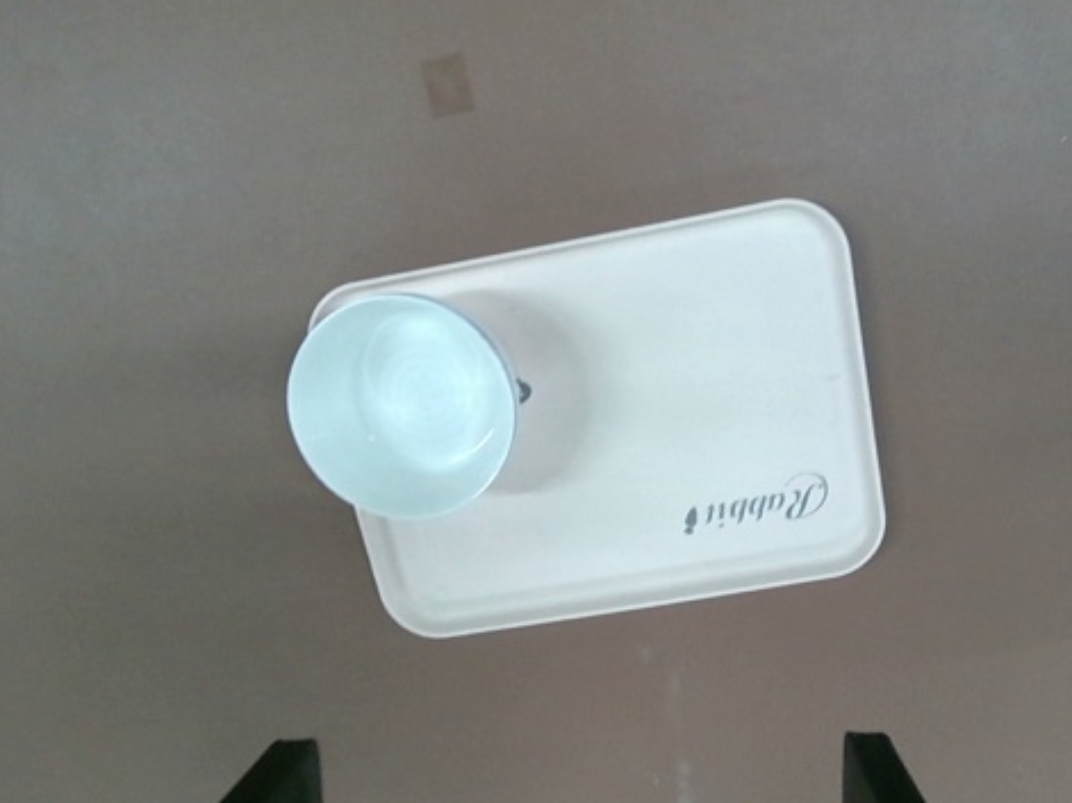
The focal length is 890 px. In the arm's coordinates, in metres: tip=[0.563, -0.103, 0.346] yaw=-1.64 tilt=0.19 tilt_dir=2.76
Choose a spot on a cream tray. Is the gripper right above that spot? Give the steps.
Cream tray: pixel (784, 412)
Where the gripper would land: (659, 364)
Gap right in the image: about 0.070 m
Gap up in the image: about -0.029 m
Image right, in the arm's axes = (cos(yaw), sin(yaw)) = (cos(-1.64), sin(-1.64)) = (-0.069, -0.998)
Image up, in the arm's axes = (-sin(yaw), cos(yaw)) = (0.998, -0.069)
Move = gap right * image right + gap up * image up = 0.070 * (-0.069, -0.998) + (-0.029) * (0.998, -0.069) = (-0.034, -0.068) m
Goal = tip + move = (0.563, -0.103) + (-0.034, -0.068) = (0.529, -0.171) m
Distance to move = sqrt((-0.034)^2 + (-0.068)^2) = 0.076 m
Lined up (within 0.02 m)? 0.076 >= 0.02, so no
